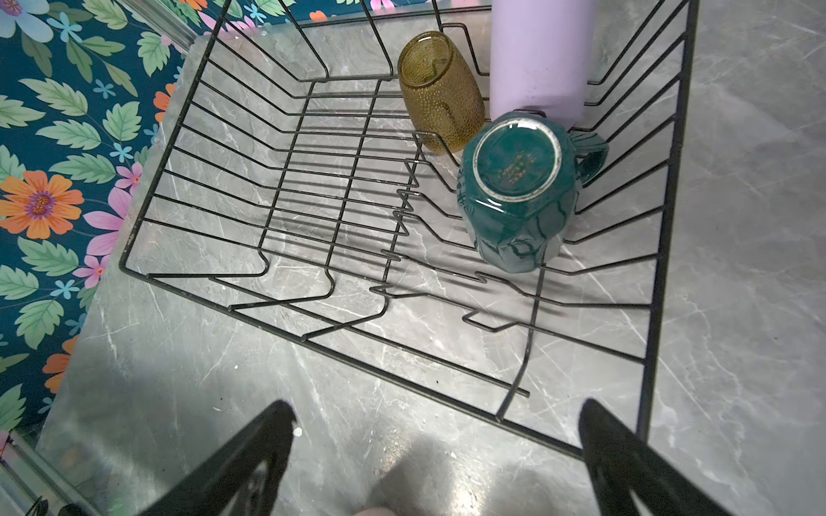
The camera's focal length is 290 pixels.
Q: Between saying the lilac tumbler is on the photo's right and saying it is on the photo's left, which is the mistake, the first or the second?
[A] the first
[B] the second
A: B
Q: Scrolling through this picture from its upper end, which of the teal mug or the lilac tumbler do you come across first?
[A] the lilac tumbler
[B] the teal mug
A: A
Q: Trimming the picture strip by strip from its bottom, does the lilac tumbler survive longer than the teal mug?
[A] yes
[B] no
A: A
